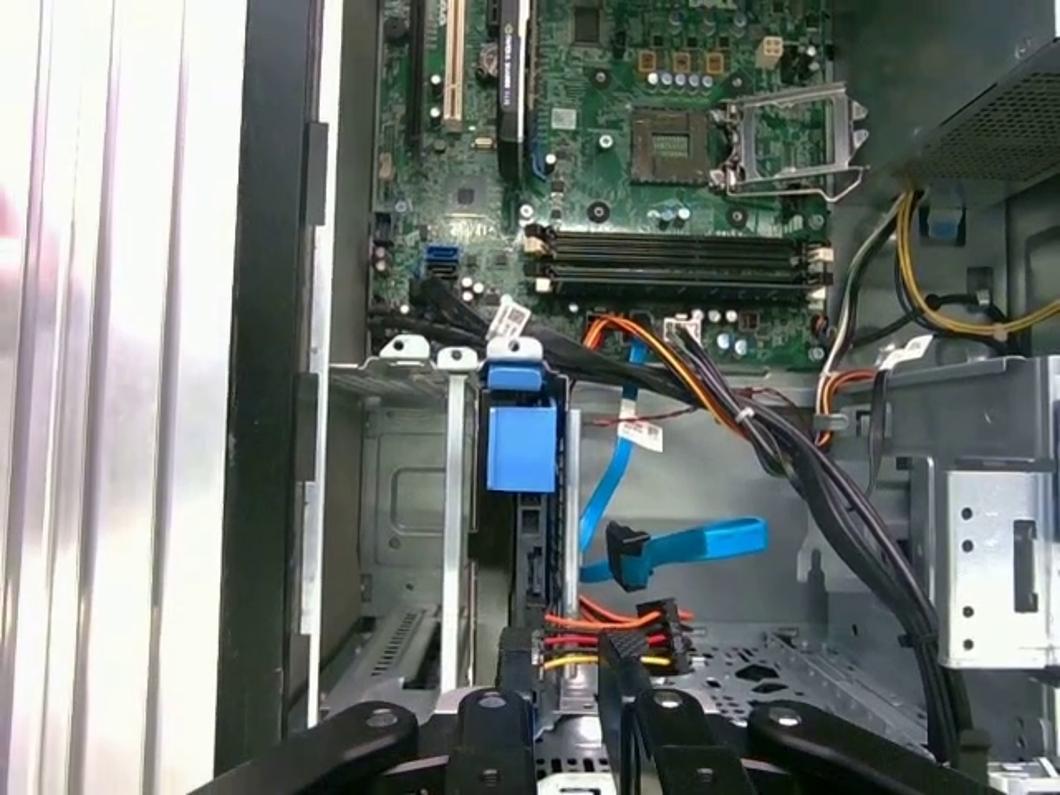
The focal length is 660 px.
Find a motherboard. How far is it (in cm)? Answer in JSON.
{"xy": [560, 139], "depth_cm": 35.3}
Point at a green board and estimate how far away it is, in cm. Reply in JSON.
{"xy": [443, 194], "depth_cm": 35.0}
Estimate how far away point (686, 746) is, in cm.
9.9
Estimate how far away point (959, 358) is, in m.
0.342
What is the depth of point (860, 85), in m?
0.334
